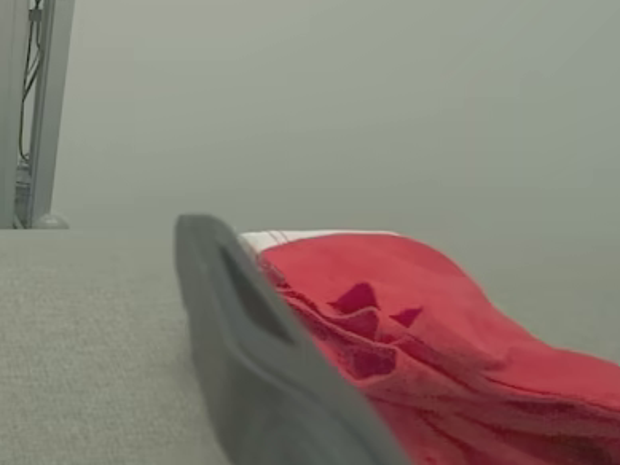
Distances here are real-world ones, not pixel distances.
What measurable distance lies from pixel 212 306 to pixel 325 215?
82.9 cm

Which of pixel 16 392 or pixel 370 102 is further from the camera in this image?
pixel 370 102

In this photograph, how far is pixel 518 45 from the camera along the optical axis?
0.918m

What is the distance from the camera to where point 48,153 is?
2.464ft

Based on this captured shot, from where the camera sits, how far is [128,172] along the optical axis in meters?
0.798

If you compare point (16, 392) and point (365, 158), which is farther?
point (365, 158)

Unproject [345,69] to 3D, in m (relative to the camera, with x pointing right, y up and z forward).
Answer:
(0.033, 0.165, 0.845)

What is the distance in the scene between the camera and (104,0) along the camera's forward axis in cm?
70.8

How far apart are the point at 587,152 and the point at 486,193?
0.121m

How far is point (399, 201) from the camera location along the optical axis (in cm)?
95.0

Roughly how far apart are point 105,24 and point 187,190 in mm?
201

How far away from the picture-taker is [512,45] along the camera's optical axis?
914 mm

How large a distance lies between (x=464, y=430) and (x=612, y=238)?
0.857 meters

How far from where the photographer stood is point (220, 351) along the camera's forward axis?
86 millimetres

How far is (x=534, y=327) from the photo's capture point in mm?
494

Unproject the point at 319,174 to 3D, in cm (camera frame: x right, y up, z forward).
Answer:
(0.8, 6.2, 89.2)

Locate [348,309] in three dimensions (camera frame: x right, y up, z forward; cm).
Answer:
(1.2, -2.7, 29.9)

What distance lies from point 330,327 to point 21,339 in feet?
0.506

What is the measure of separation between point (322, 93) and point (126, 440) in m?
0.588

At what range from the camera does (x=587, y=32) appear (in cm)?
94.4
